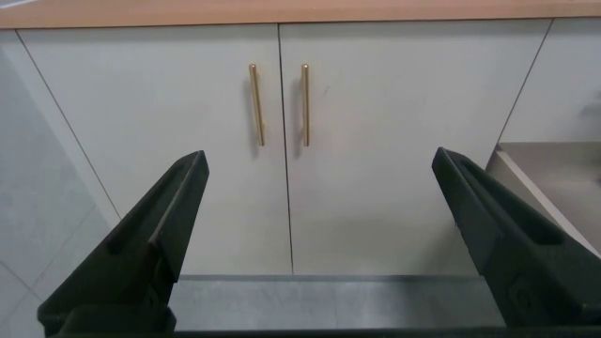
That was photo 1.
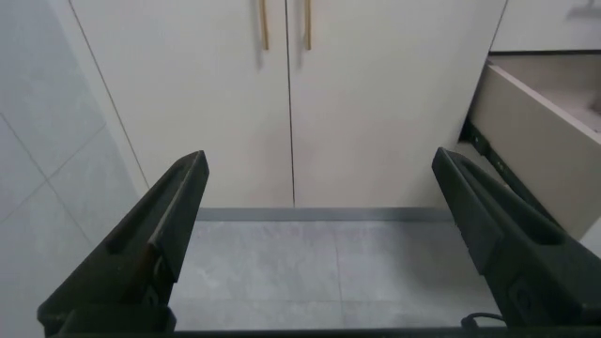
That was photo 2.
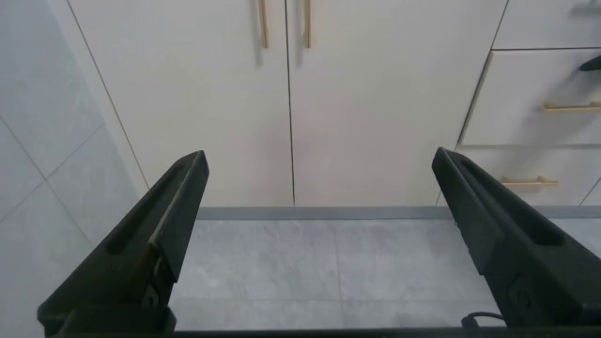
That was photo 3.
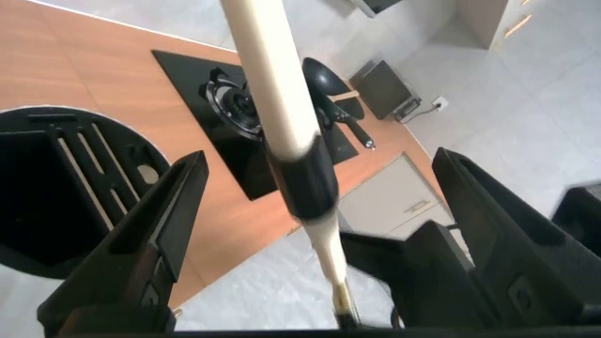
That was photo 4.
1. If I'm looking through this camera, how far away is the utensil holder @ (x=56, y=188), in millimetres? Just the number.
190
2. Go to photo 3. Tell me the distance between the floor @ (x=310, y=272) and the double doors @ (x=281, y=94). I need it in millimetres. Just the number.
496
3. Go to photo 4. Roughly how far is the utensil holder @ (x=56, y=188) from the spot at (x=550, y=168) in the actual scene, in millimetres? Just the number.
2103
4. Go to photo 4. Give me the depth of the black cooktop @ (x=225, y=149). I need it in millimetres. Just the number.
648
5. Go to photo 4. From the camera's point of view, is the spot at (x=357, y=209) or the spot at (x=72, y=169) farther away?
spot at (x=357, y=209)
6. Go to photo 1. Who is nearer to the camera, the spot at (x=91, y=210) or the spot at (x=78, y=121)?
spot at (x=78, y=121)
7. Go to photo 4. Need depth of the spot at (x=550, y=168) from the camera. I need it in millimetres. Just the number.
1636
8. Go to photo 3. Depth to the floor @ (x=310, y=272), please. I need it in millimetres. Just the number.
857
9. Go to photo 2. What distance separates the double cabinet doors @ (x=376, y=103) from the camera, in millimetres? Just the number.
689
